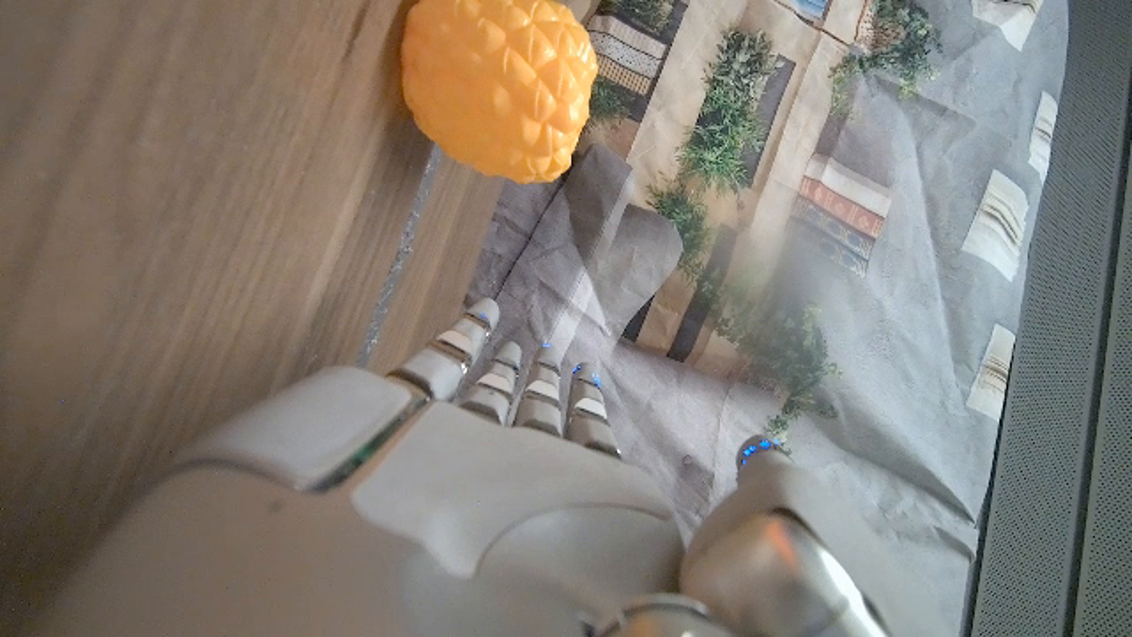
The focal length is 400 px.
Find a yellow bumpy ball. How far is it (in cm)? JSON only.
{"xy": [499, 80], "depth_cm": 17.5}
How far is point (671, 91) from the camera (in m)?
0.565
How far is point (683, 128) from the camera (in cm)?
56.0
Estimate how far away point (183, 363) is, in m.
0.124
